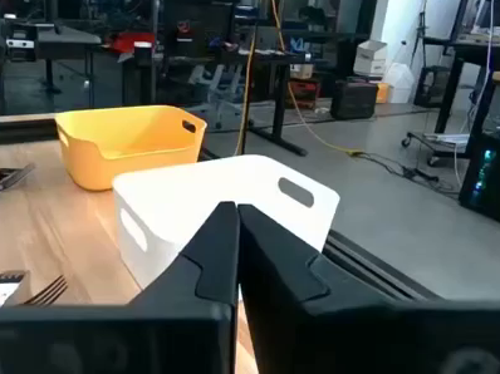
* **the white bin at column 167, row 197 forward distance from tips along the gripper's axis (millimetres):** 289
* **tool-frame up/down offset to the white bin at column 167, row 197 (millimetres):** down 143
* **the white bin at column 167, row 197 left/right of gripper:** left
